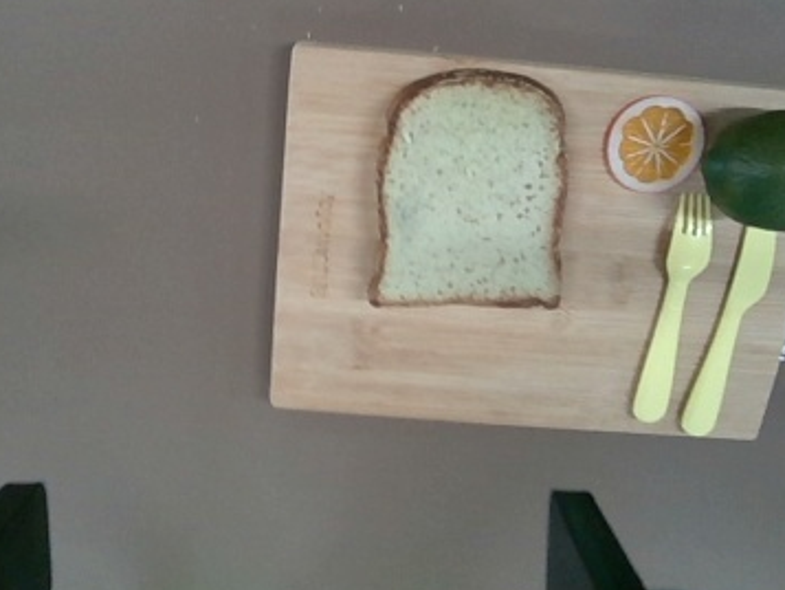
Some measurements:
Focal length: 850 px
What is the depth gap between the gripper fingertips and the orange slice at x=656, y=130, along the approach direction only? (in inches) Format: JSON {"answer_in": 13.2}
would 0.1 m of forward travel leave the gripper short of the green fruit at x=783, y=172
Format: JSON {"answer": true}
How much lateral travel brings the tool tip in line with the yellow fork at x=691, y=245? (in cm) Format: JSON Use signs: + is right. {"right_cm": 21.2}
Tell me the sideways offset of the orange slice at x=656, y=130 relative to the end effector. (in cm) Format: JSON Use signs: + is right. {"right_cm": 18.4}
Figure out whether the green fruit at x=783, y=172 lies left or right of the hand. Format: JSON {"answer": "right"}
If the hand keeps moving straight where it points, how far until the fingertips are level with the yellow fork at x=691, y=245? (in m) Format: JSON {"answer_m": 0.346}
